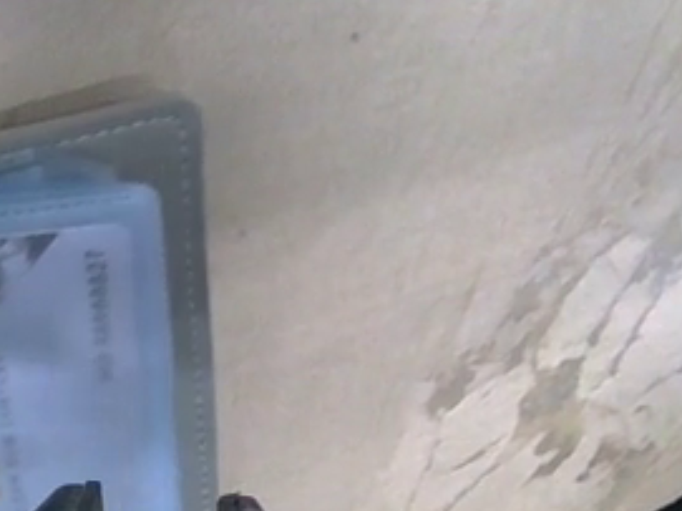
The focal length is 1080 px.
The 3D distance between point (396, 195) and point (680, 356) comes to 163 millimetres.
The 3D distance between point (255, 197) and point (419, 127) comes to 40 millimetres.
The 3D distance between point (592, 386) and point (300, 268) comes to 138 millimetres.
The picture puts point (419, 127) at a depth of 227 millimetres.
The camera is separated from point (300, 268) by 224 millimetres.
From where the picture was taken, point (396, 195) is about 233 millimetres away.
